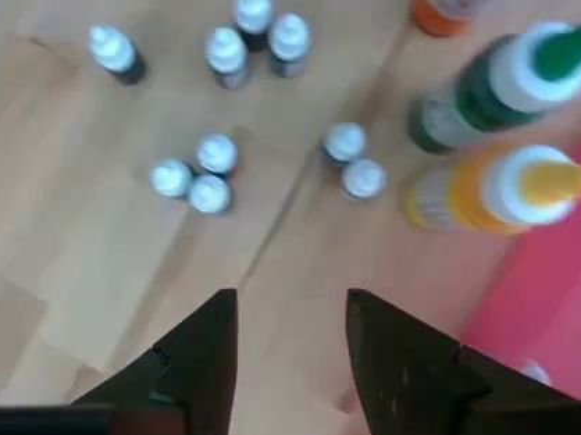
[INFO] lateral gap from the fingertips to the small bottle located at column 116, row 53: Left 7.6 centimeters
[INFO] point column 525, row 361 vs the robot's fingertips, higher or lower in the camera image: Lower
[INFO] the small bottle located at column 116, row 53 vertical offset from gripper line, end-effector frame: Up 6.3 centimeters
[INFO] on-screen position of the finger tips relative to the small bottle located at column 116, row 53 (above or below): Below
